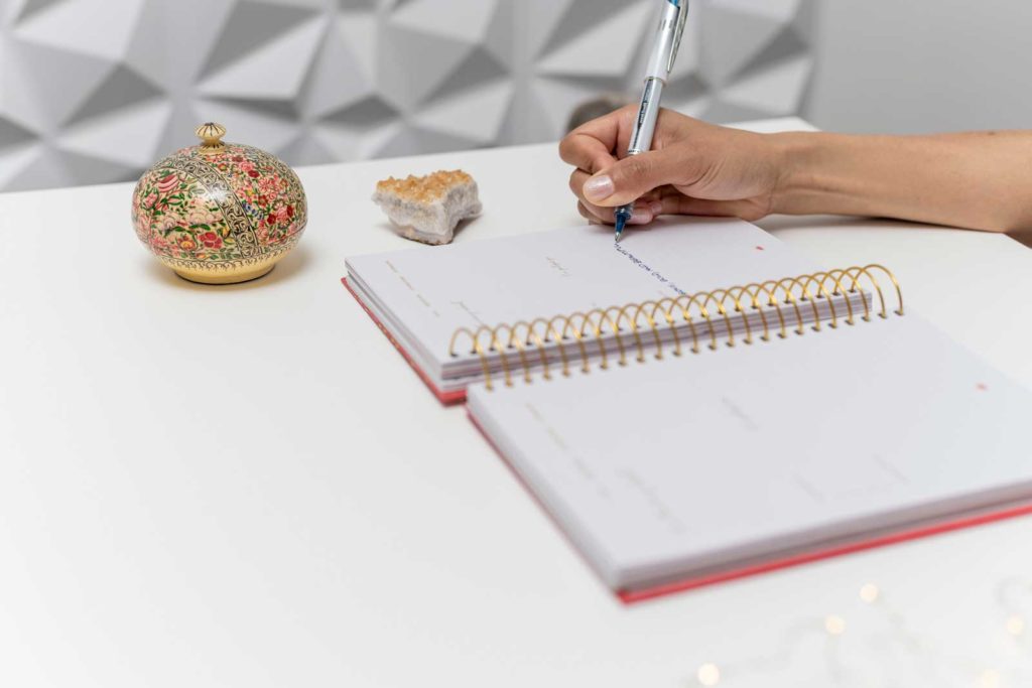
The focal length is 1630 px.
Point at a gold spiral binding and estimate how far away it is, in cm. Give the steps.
Pixel: (674, 315)
Endpoints: (452, 356), (900, 288)
Span in the image = sqrt((900 - 452)^2 + (356 - 288)^2) = 453 px
Real span: about 17.4 cm
Distance = focal length * real span / span in the image = 1630 * 17.4 / 453 = 62.6 cm
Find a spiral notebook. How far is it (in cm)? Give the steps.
Pixel: (585, 294)
Endpoints: (370, 310), (882, 273)
Span in the image = sqrt((882 - 370)^2 + (310 - 273)^2) = 513 px
Real span: about 20.6 cm
Distance = focal length * real span / span in the image = 1630 * 20.6 / 513 = 65.5 cm
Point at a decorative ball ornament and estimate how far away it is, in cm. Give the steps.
Pixel: (219, 210)
Endpoints: (132, 208), (305, 212)
Span in the image = sqrt((305 - 132)^2 + (212 - 208)^2) = 173 px
Real span: about 7.1 cm
Distance = focal length * real span / span in the image = 1630 * 7.1 / 173 = 66.9 cm
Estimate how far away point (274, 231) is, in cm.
67.5
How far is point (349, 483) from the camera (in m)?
0.562
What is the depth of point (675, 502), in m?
0.522
